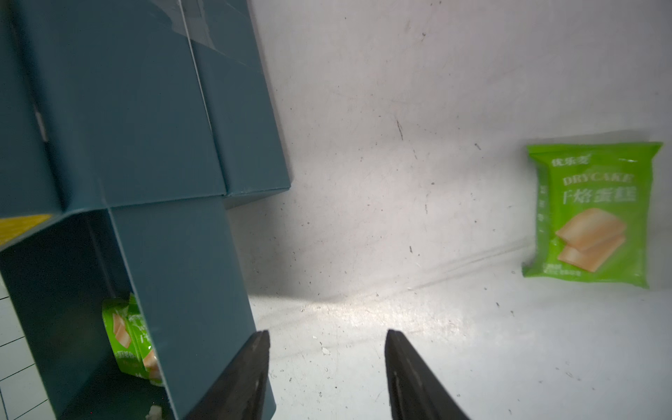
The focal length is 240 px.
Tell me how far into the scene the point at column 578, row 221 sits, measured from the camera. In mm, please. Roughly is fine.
130 millimetres

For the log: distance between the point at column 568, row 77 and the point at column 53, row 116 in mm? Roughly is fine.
246 millimetres

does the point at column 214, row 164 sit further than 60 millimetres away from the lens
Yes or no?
yes

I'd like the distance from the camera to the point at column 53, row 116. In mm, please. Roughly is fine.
88 millimetres

